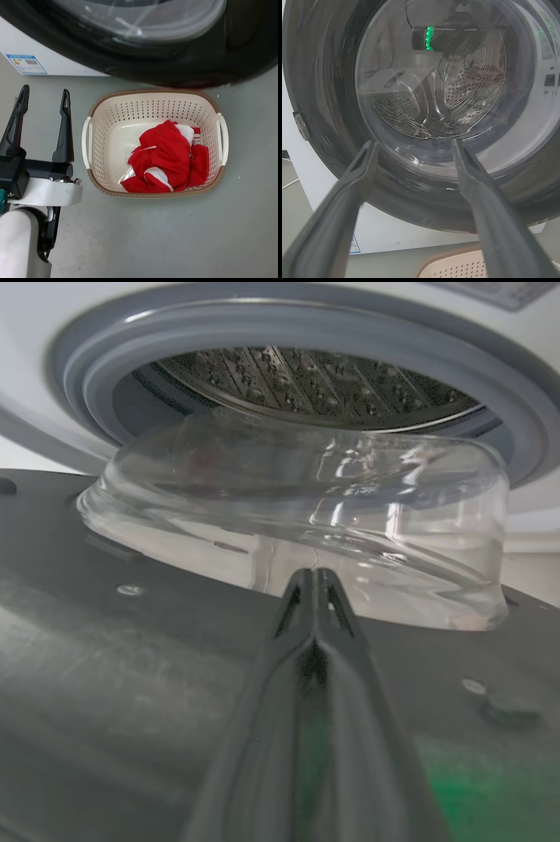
Comparing the surface at (550, 440) and the surface at (132, 305), the more distant object is the surface at (550, 440).
From where the picture was taken, the surface at (81, 430) is about 28.1 cm away.
Measured point to point, the surface at (409, 344) and the surface at (132, 305) are 10.5 cm apart.
Relative to the camera, the surface at (407, 339) sits at a depth of 14.1 cm.
Taking depth into account, the surface at (212, 308) and the surface at (550, 440) are 18.0 cm apart.
